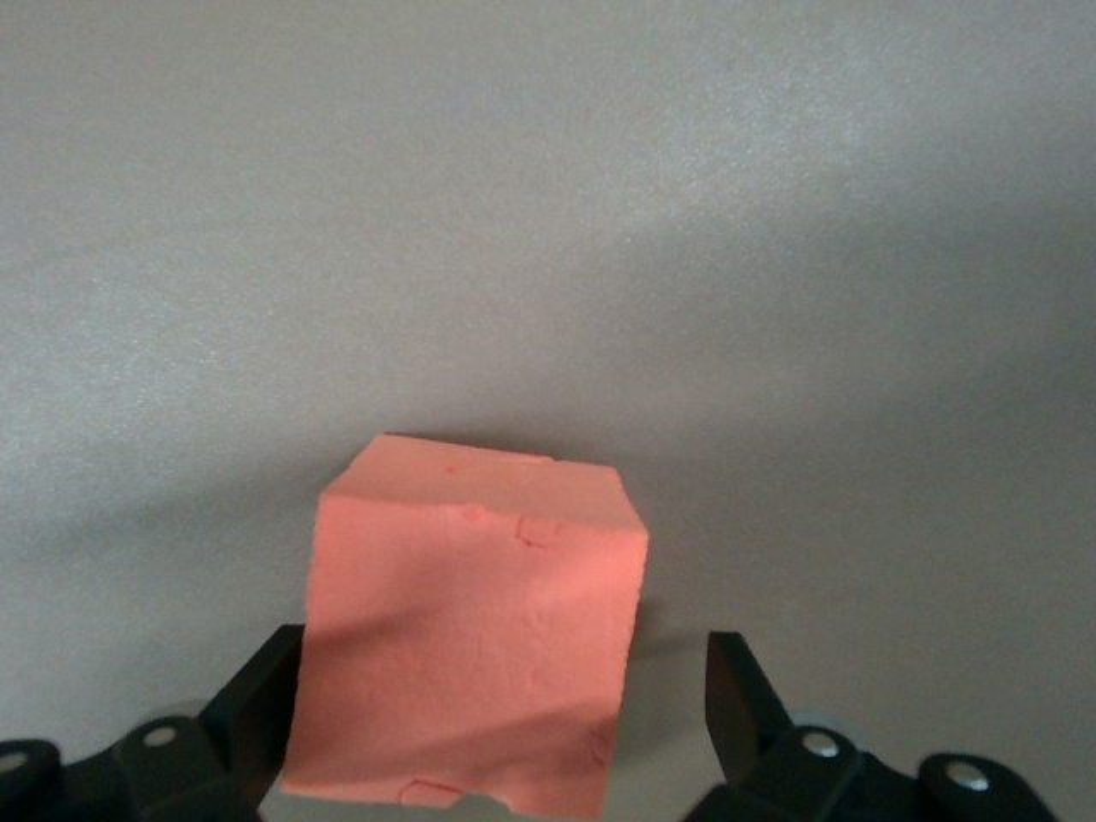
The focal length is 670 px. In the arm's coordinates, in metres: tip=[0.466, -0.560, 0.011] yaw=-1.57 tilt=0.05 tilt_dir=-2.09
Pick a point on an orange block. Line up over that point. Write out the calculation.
Orange block: pixel (466, 625)
Where the gripper would land: (511, 669)
Gap right in the picture ≈ -0.006 m
Gap up in the picture ≈ 0.031 m
Picture right, in the arm's axes = (cos(yaw), sin(yaw)) = (cos(-1.57), sin(-1.57)) = (0.001, -1.000)
Picture up, in the arm's axes = (-sin(yaw), cos(yaw)) = (1.000, 0.001)
Move = gap right * picture right + gap up * picture up = -0.006 * (0.001, -1.000) + 0.031 * (1.000, 0.001) = (0.031, 0.006) m
New position = tip + move = (0.466, -0.560) + (0.031, 0.006) = (0.497, -0.554) m
Distance to move = sqrt(0.031^2 + 0.006^2) = 0.032 m
Lined up before moving (within 0.02 m)? 0.032 >= 0.02, so no
